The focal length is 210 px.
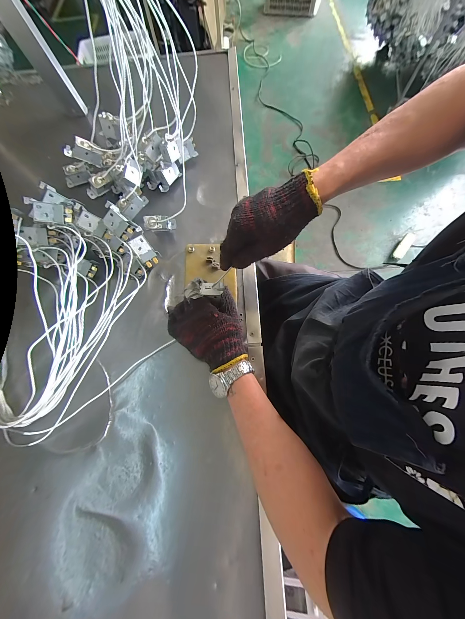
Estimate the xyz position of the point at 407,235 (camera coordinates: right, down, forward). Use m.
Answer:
(0.983, -0.418, 1.195)

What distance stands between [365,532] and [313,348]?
22.6 cm

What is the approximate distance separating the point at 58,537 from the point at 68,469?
8.3cm

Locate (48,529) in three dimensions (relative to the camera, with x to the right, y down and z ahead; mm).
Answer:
(-257, 309, 298)

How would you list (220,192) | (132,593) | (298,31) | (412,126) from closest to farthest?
(412,126)
(132,593)
(220,192)
(298,31)

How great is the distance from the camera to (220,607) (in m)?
0.270

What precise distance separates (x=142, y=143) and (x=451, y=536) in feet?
2.121

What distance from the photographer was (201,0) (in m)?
1.378

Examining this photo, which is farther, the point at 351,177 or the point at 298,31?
the point at 298,31

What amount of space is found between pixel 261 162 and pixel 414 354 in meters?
1.588

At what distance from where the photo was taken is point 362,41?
152.6cm

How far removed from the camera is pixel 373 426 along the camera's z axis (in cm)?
20.6

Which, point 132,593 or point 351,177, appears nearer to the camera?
point 351,177

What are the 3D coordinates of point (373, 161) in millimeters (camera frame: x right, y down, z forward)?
(159, -167, 239)

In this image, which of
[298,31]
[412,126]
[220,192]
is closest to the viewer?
[412,126]

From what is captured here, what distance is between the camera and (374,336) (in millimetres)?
190

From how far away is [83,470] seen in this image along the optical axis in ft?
1.043

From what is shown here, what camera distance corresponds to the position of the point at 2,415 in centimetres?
31.6

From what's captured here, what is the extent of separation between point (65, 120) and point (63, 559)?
94.8 centimetres

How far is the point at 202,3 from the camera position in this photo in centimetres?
139.5

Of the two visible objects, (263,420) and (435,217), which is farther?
(435,217)

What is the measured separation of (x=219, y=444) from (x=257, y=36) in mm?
2694

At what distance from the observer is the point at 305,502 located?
0.209 m
